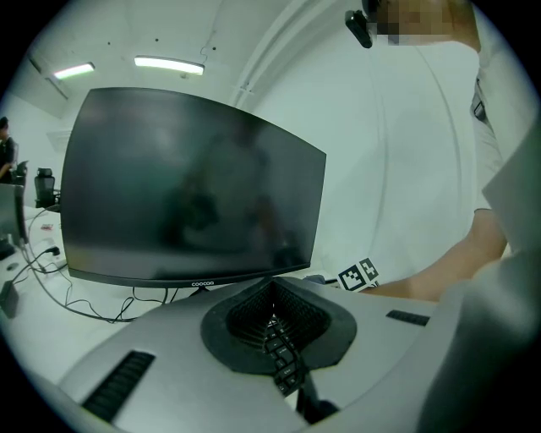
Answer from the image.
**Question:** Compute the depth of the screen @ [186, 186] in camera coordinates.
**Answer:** 187 mm.

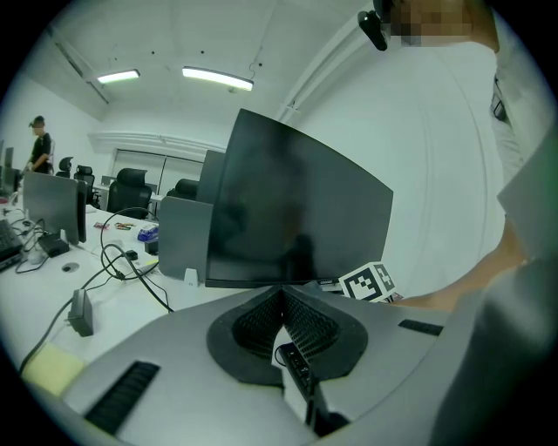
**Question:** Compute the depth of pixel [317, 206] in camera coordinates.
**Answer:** 303 mm.

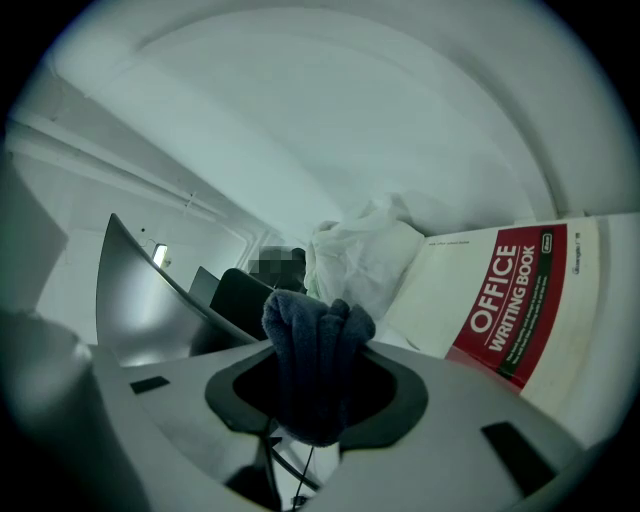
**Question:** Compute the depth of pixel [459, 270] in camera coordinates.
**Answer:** 127 mm.

